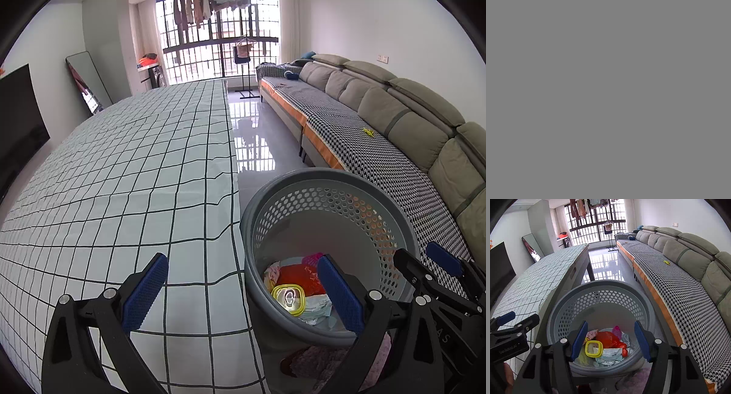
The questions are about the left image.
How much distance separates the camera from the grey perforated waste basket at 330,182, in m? It's about 0.298 meters away.
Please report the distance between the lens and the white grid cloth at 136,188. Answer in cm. Somewhere near 24.9 centimeters.
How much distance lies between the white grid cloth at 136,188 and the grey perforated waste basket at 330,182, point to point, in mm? Just about 318 millimeters.
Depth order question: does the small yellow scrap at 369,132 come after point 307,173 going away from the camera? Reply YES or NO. YES
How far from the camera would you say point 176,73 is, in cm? It's 290.1 centimeters away.
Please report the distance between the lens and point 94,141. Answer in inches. Estimated at 16.6 inches.
